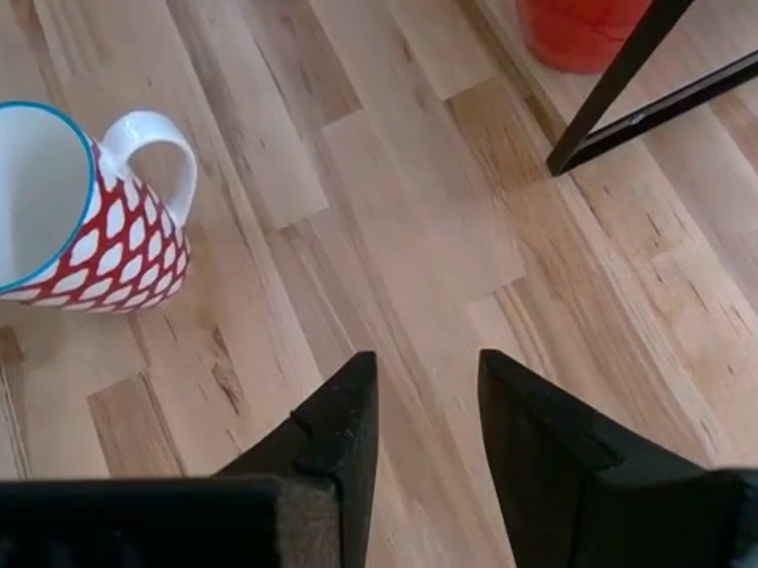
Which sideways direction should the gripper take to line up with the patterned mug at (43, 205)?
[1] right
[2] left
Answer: [2] left
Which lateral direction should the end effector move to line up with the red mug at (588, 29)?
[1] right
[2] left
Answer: [1] right
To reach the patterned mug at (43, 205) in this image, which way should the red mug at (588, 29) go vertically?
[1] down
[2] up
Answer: [1] down
